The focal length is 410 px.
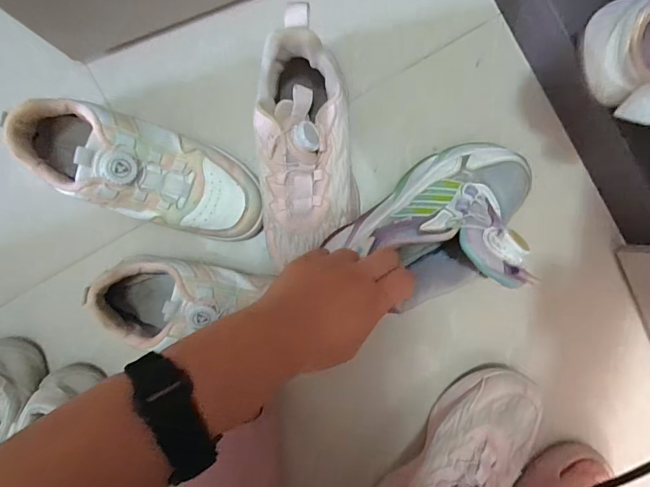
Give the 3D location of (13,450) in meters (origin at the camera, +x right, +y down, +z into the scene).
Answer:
(-0.147, 0.098, 0.186)

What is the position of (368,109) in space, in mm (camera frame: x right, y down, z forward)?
(46, -145, 439)

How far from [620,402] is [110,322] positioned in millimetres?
546

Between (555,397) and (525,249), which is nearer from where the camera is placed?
(525,249)

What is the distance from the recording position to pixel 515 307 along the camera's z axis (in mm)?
473

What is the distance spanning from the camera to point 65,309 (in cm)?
45.7

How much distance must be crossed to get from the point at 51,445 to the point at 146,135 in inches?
10.55

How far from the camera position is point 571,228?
1.531 ft

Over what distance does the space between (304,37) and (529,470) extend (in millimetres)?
499

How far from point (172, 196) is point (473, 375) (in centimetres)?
37.1

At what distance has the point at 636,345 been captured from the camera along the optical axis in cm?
46.0

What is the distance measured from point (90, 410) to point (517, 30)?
1.673 feet

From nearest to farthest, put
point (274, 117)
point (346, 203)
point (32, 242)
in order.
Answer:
1. point (274, 117)
2. point (346, 203)
3. point (32, 242)

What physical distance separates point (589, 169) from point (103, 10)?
1.858 ft

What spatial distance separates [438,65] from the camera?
45.1cm

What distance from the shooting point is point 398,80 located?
17.57 inches

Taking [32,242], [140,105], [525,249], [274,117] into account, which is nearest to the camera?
[525,249]

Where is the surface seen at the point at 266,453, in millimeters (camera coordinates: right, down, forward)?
(-68, 240, 461)

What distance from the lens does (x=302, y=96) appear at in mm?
380

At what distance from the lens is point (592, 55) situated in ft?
1.05

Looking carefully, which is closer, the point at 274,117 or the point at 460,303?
the point at 274,117

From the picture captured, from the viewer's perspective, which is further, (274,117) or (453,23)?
(453,23)

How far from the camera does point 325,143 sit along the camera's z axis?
1.257 ft
